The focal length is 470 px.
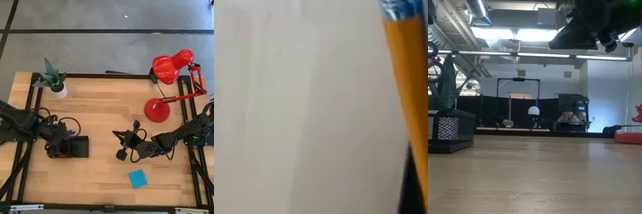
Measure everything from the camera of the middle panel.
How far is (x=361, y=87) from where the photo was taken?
0.228m

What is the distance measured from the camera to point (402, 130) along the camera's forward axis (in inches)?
8.68

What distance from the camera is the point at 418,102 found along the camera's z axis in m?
0.084

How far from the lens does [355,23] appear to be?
0.757ft

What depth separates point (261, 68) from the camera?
0.242m

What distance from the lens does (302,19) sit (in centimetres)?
23.8

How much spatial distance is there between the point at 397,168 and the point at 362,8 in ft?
0.260

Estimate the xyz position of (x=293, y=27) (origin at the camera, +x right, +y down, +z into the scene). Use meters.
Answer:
(-0.011, -0.038, 0.239)

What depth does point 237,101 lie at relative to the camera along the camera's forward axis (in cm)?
24.4

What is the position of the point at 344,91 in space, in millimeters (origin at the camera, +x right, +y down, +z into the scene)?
(12, -8, 230)

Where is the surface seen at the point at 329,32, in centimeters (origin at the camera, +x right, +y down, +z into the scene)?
(0.5, -3.6, 23.4)

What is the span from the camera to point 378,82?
8.88 inches

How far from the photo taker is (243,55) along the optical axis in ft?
0.803
